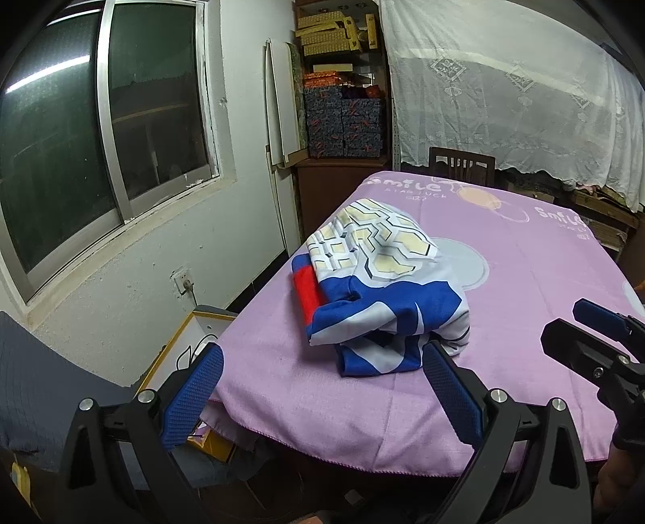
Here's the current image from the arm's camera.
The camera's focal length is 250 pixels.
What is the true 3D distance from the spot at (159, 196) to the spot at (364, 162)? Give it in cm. ~117.6 cm
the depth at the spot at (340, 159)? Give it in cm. About 151.1 cm from the camera.
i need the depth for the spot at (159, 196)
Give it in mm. Looks like 901 mm.
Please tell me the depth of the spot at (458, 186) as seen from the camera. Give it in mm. I'd say 744 mm.
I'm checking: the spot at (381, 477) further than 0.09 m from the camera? Yes
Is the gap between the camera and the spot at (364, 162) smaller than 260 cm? Yes
